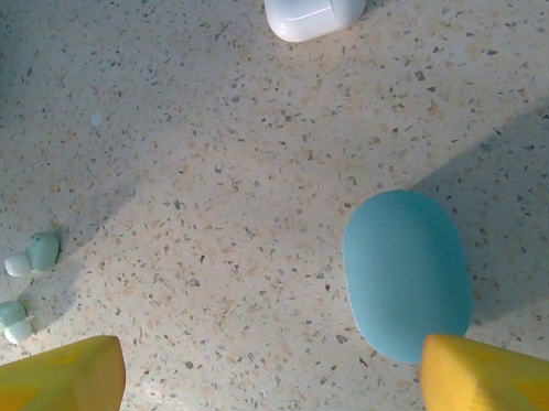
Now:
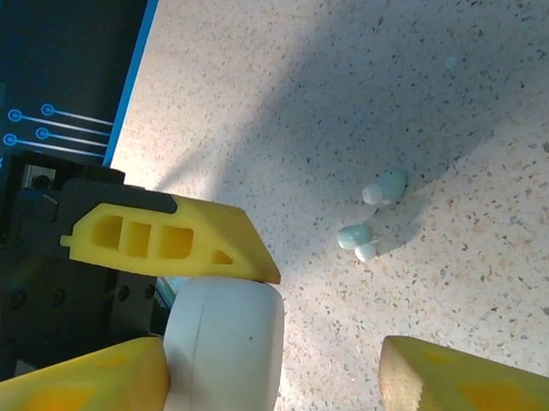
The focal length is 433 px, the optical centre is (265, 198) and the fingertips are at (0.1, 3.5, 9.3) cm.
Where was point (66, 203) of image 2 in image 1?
out of view
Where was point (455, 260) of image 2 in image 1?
[110, 326]
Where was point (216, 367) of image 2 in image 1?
out of view
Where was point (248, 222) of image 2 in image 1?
out of view
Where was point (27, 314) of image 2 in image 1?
out of view
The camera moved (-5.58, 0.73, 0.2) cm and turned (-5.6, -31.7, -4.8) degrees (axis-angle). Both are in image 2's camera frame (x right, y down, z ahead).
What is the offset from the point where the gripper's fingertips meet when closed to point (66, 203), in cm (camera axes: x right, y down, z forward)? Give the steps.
Match in image 1: out of view, so can't triangulate
Depth by eye ~ 13.5 cm
Right of the camera = (x - centre x) * depth / focal length = (66 - 265) * 13.5 / 433 = -6.2 cm
Down from the camera = (y - centre y) * depth / focal length = (203 - 198) * 13.5 / 433 = 0.2 cm
Offset = (right, down, depth) - fingertips = (-6.2, 0.2, 13.5) - (0.1, 3.5, 9.3) = (-6.3, -3.3, 4.2) cm
If I closed now, would that point be between the fingertips? no
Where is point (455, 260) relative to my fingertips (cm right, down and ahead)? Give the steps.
Match in image 1: (110, 326)
Lens distortion: small
Corrected for the turn = (110, 326) rotated by (5.6, 31.7, 4.8) degrees = (350, 273)
Shift in x = 350 - 455 = -105 px
Pixels from centre = 350 - 265 = 85 px
Depth = (focal length * move right - pixels from centre * move ahead) / shift = (433 * (-5.58) - 85 * 0.2) / (-105) = (-2416.14 - 17) / (-105) = -2433.14 / (-105) = 23.2 cm
Right of the camera = (x - centre x) * depth / focal length = (455 - 265) * 23.2 / 433 = 10.2 cm
Down from the camera = (y - centre y) * depth / focal length = (260 - 198) * 23.2 / 433 = 3.3 cm
Offset = (right, down, depth) - fingertips = (10.2, 3.3, 23.2) - (0.1, 3.5, 9.3) = (10.1, -0.2, 13.9) cm
If I closed now, would that point be between the fingertips? no
